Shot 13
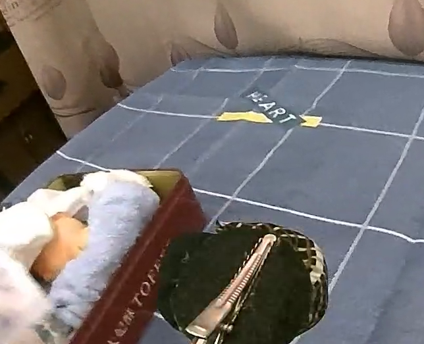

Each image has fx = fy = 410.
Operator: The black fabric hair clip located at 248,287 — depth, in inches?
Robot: Around 4.8in.
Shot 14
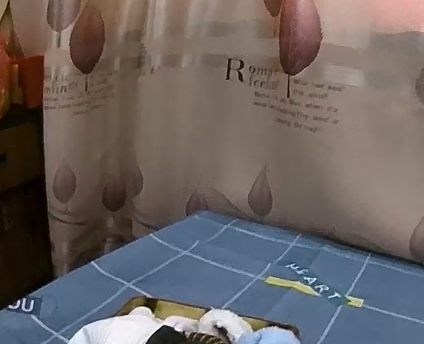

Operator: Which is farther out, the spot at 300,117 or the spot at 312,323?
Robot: That's the spot at 300,117.
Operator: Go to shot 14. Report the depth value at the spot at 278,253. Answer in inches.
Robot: 24.1in.
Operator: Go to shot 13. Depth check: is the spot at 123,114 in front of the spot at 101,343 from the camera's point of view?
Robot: no
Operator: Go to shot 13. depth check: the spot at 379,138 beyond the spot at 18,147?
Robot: no
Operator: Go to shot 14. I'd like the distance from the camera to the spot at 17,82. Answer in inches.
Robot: 34.9in.
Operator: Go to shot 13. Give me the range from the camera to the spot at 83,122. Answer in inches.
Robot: Depth: 34.9in.
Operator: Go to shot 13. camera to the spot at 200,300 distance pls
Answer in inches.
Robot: Its depth is about 4.9in.
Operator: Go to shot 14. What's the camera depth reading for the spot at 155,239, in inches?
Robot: Looks like 24.9in.
